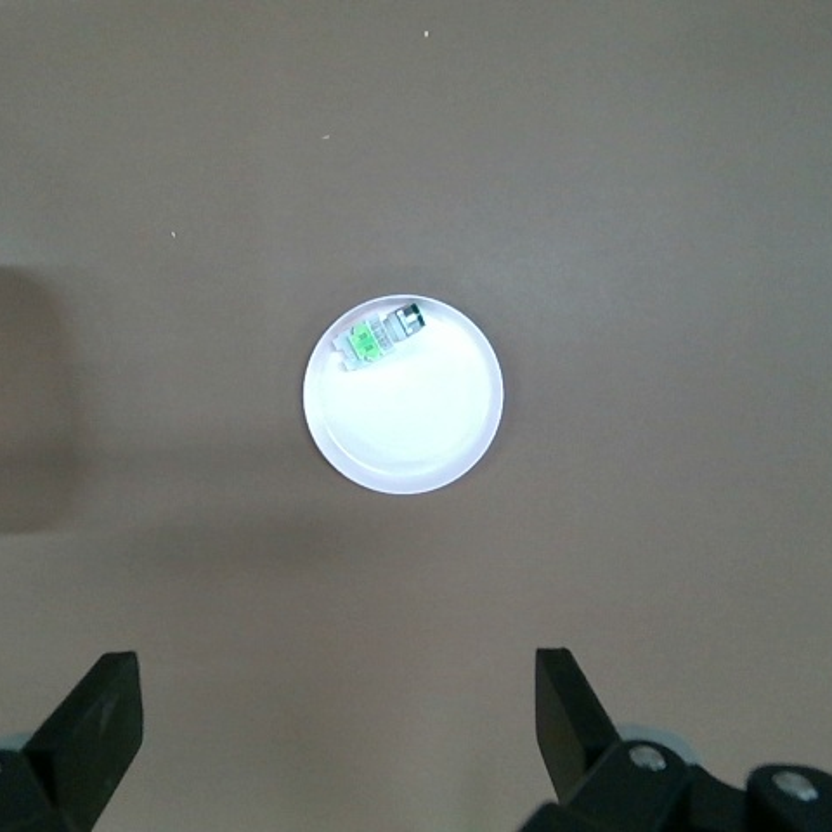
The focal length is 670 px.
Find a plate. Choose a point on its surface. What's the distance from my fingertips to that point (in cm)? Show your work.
Where the fingertips would meet: pixel (337, 663), depth ~ 16.4 cm
Plate: pixel (406, 423), depth ~ 63.9 cm
Forward = object depth - fingertip depth = 63.9 - 16.4 = 47.5 cm
Right of the fingertips ~ 3.4 cm
Down from the fingertips ~ -5.5 cm
Straight-line distance = sqrt(forward**2 + right**2 + down**2) = sqrt(47.5**2 + 3.4**2 + (-5.5)**2) = 47.9 cm
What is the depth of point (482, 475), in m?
0.65
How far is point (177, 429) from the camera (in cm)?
64.5
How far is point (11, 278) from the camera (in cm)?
63.1
